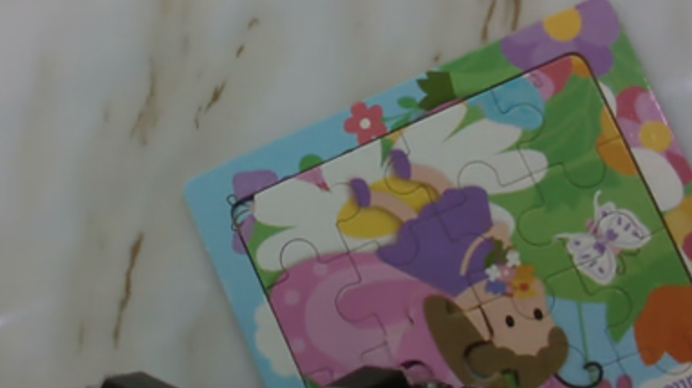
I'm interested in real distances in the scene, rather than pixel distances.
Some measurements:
The spot at (x=329, y=210) to the spot at (x=385, y=184), how far? Tell me briefly.
Answer:
Looks like 0.020 m.
how far the spot at (x=250, y=289) from the spot at (x=380, y=62)
Answer in a sentence.
Answer:
My estimate is 0.086 m.
What depth would a depth sensor at the camera report for the spot at (x=380, y=62)? Tell me briefly.
Answer:
Roughly 0.269 m.
How far away does the spot at (x=250, y=289) sit from the point where this was shot? Tell me briefly.
Answer:
0.265 m.
If I'm looking through this camera, how far away is the spot at (x=329, y=210)? Tell me briefly.
Answer:
Looks like 0.264 m.
The spot at (x=385, y=184) is how far from the camera? Answer in a sentence.
Answer:
Its depth is about 0.264 m.
Next, the distance between the spot at (x=353, y=307) and the spot at (x=673, y=242). Tell me briefly.
Answer:
Around 0.100 m, point to point.
